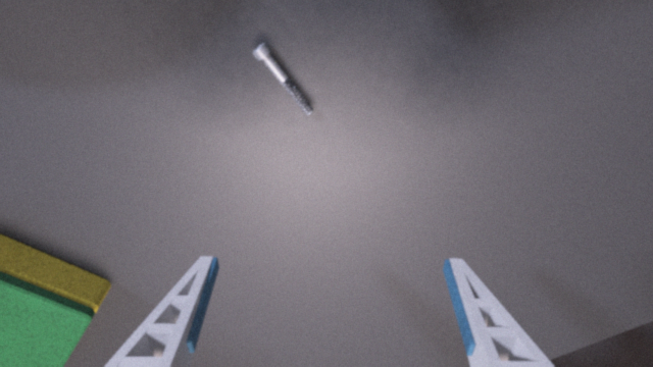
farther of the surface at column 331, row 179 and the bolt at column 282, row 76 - the surface at column 331, row 179
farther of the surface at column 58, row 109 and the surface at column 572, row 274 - the surface at column 572, row 274
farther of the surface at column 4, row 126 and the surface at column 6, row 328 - the surface at column 6, row 328
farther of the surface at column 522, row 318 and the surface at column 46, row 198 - the surface at column 522, row 318
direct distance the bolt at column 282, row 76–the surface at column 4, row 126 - 11.7cm
